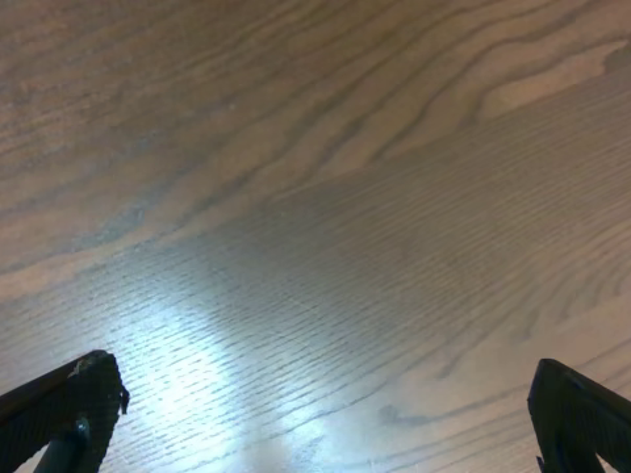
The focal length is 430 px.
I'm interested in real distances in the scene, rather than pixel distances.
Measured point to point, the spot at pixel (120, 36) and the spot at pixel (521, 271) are 30.5 centimetres apart.
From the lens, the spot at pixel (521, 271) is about 31.9 centimetres away.
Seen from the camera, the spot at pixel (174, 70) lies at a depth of 23.4 centimetres.
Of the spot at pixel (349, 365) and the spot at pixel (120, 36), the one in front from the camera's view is the spot at pixel (120, 36).
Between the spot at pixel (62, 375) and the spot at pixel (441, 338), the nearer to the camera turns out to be the spot at pixel (62, 375).
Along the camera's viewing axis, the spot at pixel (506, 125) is 28.6 centimetres out.
